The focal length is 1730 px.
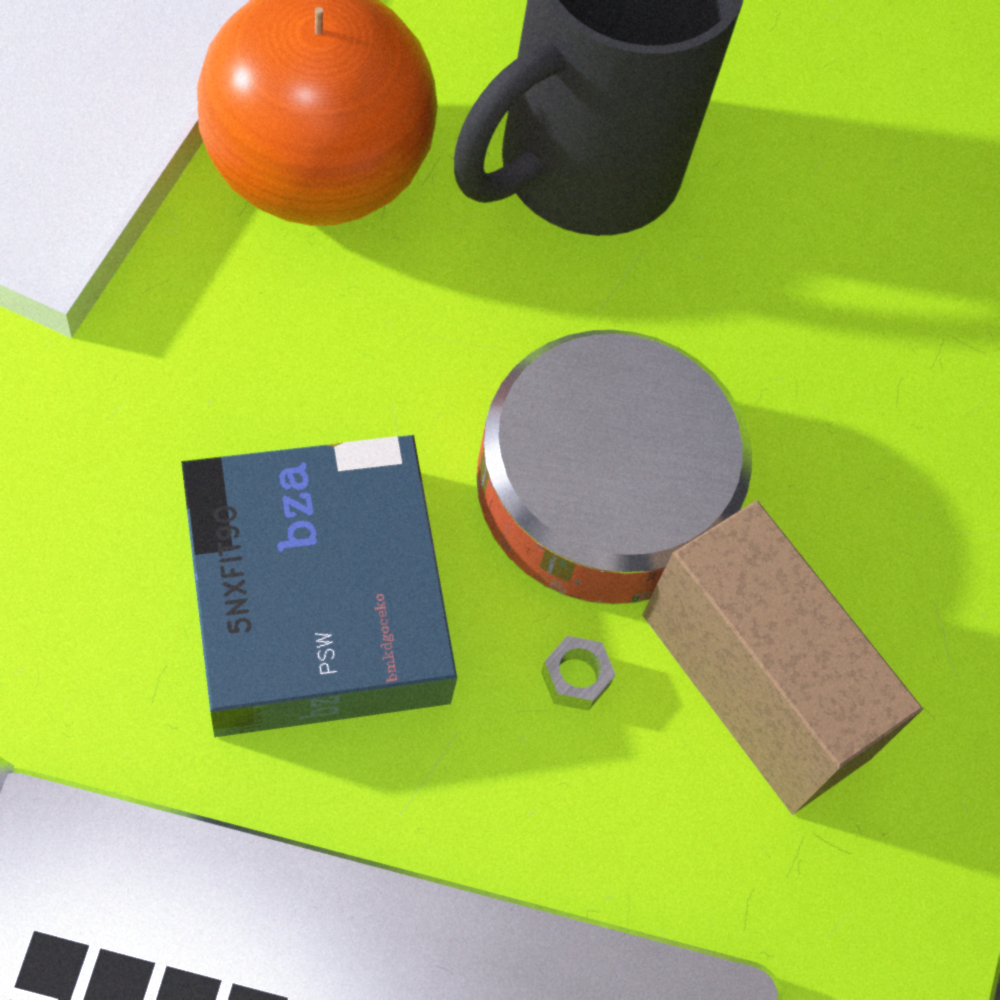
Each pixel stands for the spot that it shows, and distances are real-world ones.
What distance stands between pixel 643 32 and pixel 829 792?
0.27m

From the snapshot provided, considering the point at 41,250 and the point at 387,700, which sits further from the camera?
the point at 41,250

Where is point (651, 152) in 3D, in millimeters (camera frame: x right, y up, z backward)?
(50, 115, -571)

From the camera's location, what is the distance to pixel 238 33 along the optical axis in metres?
0.55

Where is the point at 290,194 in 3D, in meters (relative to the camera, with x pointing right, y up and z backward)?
(-0.068, 0.099, -0.557)

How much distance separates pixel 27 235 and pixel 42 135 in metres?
0.04

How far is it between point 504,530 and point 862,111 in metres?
0.23

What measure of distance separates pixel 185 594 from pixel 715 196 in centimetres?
24.0

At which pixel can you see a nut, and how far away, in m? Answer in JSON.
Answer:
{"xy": [587, 655], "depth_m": 0.538}

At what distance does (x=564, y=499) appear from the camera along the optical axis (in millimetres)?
527

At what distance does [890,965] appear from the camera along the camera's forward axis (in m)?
0.51

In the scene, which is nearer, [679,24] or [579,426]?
[579,426]

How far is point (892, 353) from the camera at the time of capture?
60.4 cm

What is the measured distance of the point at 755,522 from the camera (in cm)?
51.1

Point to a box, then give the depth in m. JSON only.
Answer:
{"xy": [777, 656], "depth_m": 0.494}

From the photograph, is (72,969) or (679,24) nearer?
(72,969)

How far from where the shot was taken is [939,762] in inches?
21.32

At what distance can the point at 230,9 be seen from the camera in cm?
63.3

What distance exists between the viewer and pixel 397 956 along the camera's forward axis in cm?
48.7
